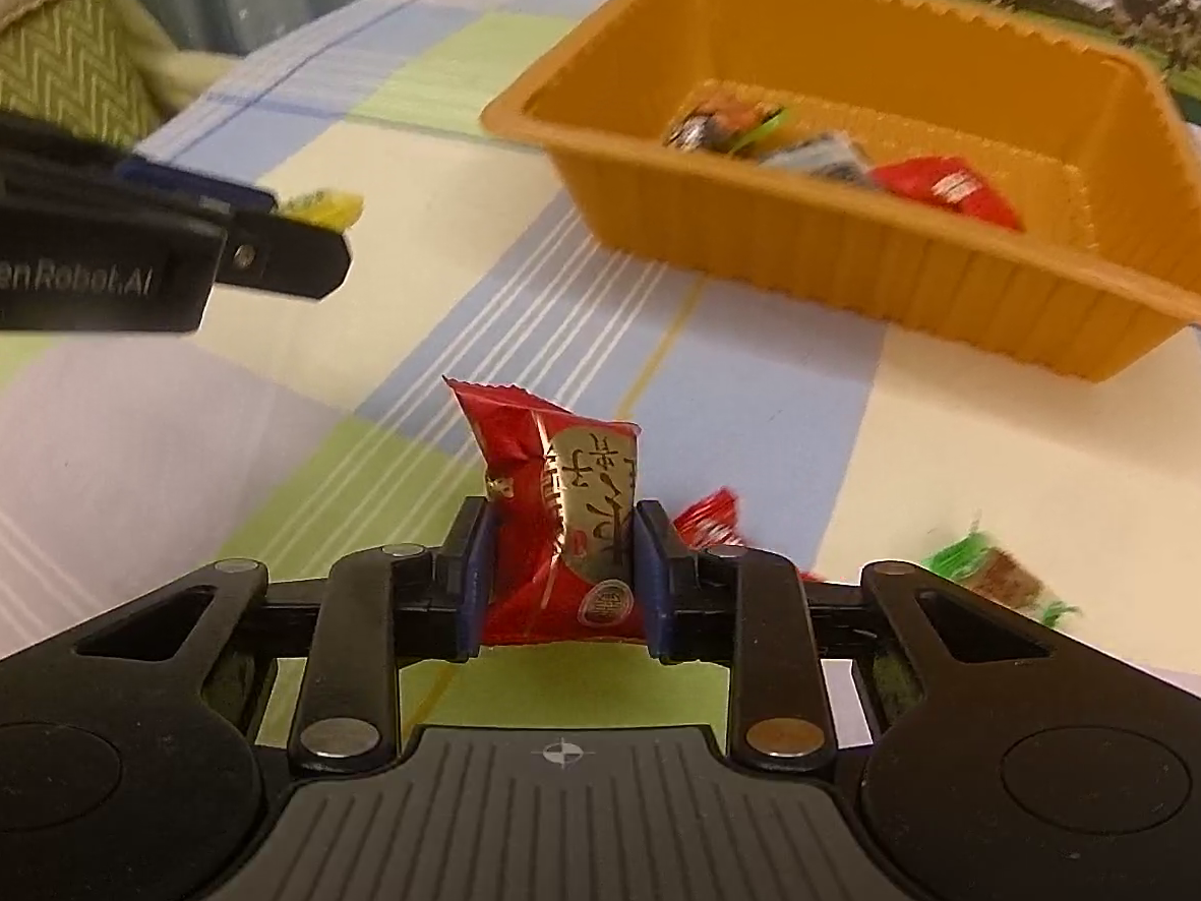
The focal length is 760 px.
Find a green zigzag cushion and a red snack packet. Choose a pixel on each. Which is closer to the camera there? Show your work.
Green zigzag cushion: at (57, 66), depth ≈ 82.9 cm
Red snack packet: at (560, 475), depth ≈ 13.4 cm
Comparison: 13.4 < 82.9
Closer: red snack packet
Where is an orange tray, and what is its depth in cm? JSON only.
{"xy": [1063, 167], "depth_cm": 32.3}
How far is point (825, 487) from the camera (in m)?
0.208
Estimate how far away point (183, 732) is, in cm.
5.3
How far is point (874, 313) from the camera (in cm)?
25.5
